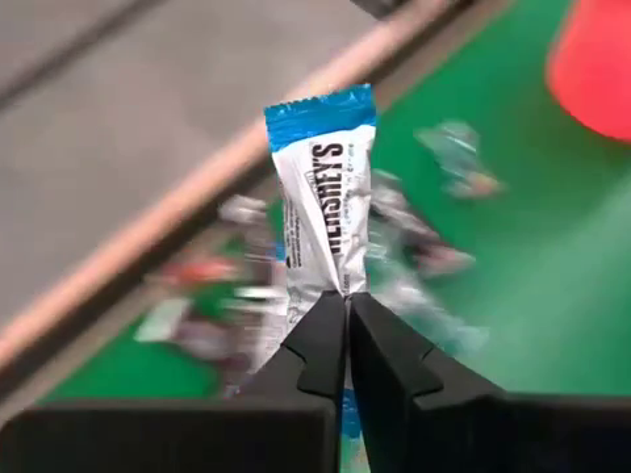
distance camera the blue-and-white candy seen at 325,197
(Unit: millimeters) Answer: 106 mm
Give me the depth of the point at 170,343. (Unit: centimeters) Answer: 28.6 cm
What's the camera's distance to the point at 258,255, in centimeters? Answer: 30.7 cm
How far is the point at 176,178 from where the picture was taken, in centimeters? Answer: 133.2 cm
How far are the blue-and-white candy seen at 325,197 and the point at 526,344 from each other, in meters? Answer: 0.231 m
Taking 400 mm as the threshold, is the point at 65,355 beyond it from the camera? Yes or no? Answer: no
